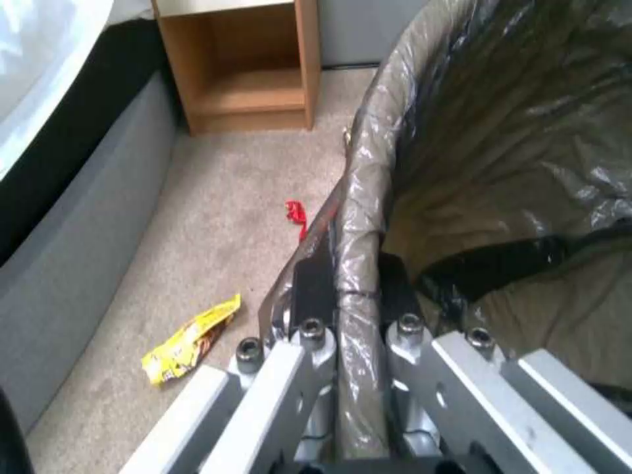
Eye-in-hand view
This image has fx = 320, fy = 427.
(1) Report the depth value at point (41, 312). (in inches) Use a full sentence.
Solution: Looking through the camera, point (41, 312) is about 22.3 inches away.
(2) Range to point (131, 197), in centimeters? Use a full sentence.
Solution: Point (131, 197) lies at roughly 75.5 centimeters from the camera.
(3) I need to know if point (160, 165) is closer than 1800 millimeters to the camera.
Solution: Yes.
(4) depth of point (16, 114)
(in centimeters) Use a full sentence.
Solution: From the viewpoint of this photo, point (16, 114) is 49.9 centimeters away.
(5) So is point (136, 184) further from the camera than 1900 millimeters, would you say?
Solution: No.
